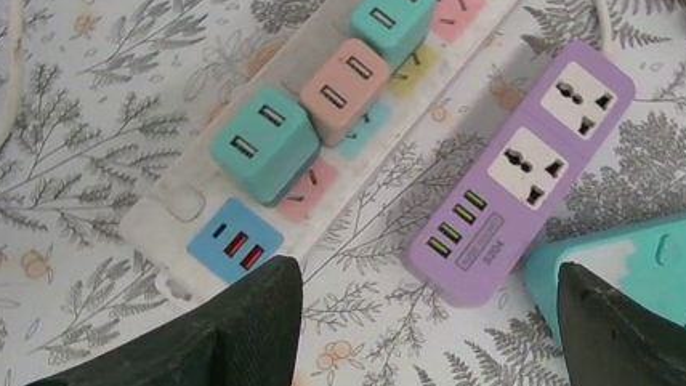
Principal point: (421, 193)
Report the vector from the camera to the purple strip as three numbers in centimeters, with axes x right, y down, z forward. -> (5.4, -0.9, 33.2)
